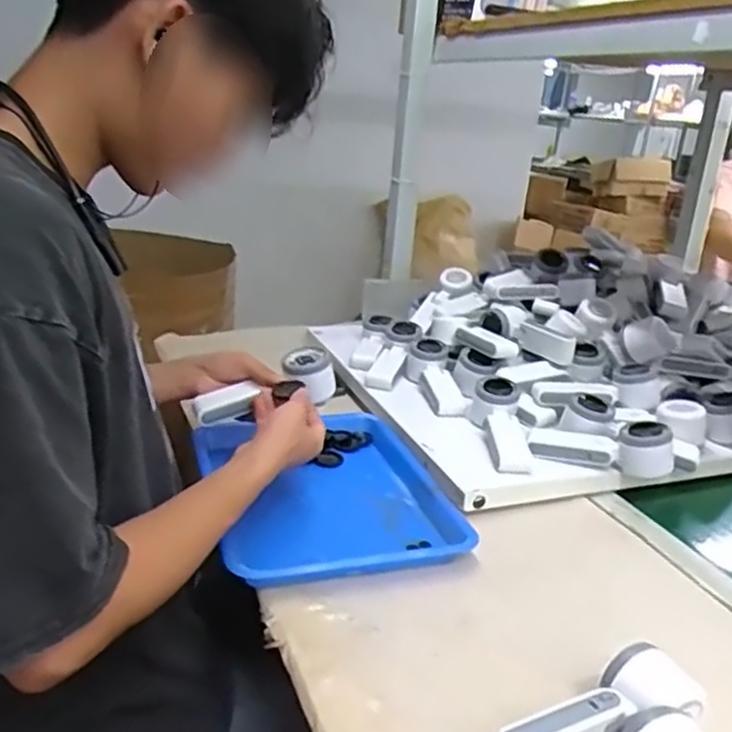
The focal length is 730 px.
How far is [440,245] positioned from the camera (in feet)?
9.41

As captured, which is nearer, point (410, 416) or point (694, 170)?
point (410, 416)

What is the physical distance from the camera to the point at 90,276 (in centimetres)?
54.7

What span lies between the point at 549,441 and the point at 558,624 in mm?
298

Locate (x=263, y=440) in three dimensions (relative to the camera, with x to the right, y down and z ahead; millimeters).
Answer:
(-98, 72, 702)

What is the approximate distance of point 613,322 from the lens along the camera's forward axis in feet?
3.70

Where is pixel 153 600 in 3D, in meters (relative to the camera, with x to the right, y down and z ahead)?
(-0.159, 0.176, 0.548)

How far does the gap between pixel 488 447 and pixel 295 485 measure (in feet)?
0.80

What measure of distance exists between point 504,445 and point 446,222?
6.928 ft

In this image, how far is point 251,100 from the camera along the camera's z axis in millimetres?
702

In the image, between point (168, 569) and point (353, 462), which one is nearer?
point (168, 569)

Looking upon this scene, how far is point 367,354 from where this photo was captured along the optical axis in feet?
3.79

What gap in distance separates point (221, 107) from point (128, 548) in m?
0.40

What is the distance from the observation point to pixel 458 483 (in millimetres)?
809

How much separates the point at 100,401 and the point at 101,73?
0.896ft

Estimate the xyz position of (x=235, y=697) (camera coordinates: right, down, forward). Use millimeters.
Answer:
(-130, 329, 726)

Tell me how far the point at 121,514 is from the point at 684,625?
0.49 m

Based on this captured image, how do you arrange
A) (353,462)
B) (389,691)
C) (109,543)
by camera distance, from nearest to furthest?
1. (109,543)
2. (389,691)
3. (353,462)

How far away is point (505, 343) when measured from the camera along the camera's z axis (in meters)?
1.05

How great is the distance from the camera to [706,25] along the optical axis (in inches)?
29.20

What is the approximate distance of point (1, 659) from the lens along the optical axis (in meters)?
0.47

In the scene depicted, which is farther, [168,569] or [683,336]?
[683,336]

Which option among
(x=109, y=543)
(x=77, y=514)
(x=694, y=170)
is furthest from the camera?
(x=694, y=170)
